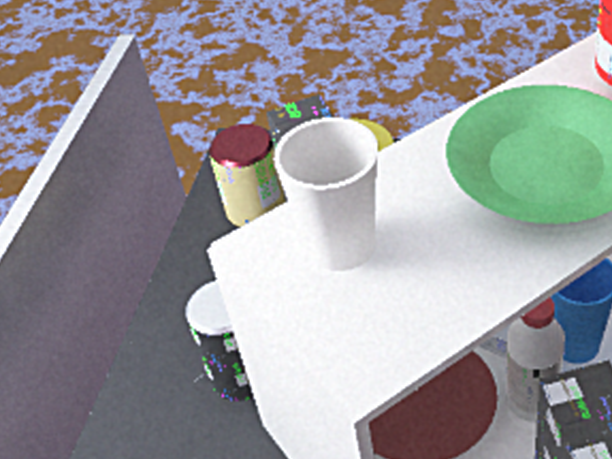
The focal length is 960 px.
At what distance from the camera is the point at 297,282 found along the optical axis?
756 mm

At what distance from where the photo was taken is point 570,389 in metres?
0.763

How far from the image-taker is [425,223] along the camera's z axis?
779 millimetres

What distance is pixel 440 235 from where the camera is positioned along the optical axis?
0.767 metres

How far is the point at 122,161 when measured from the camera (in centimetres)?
124.0

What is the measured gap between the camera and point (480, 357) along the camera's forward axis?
964mm

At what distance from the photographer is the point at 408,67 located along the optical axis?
2.516 m

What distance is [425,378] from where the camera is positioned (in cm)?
68.6
